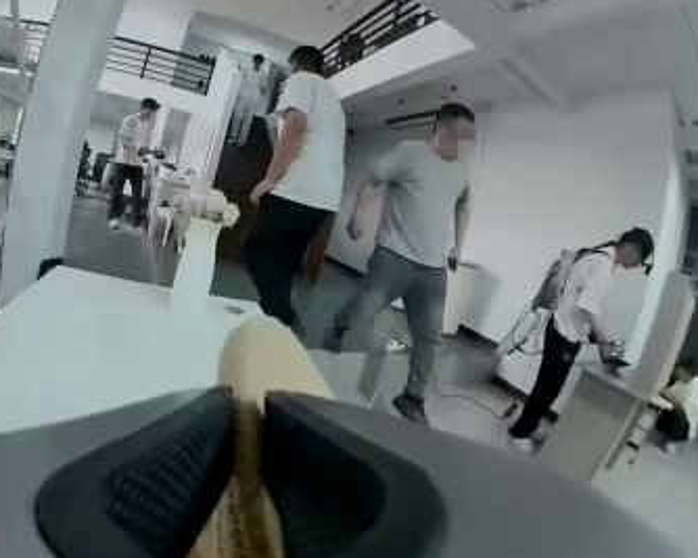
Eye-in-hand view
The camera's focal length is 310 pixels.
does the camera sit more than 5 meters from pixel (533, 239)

No

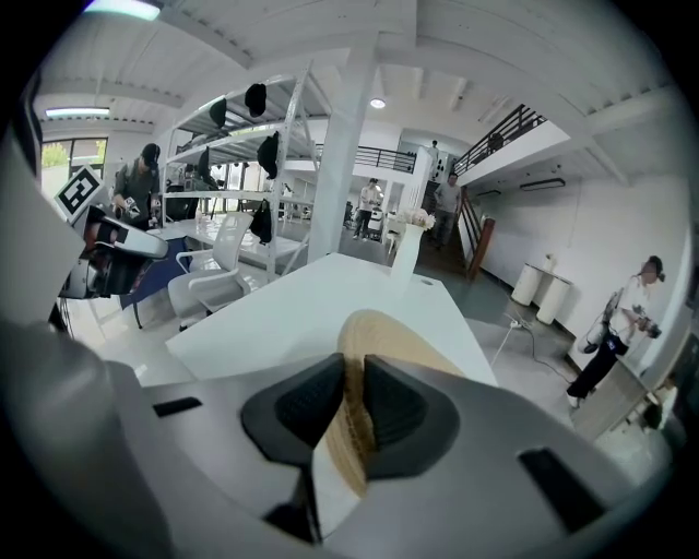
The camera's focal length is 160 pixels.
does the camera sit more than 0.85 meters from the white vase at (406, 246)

No

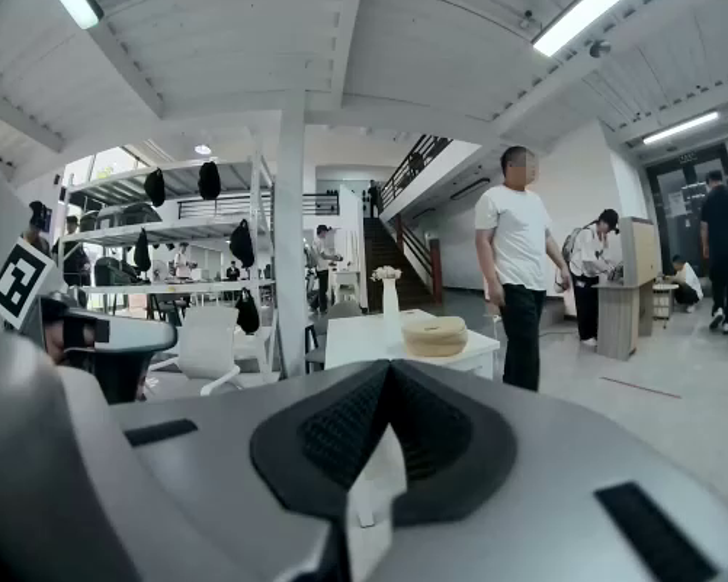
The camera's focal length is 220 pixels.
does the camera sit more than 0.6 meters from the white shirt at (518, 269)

Yes

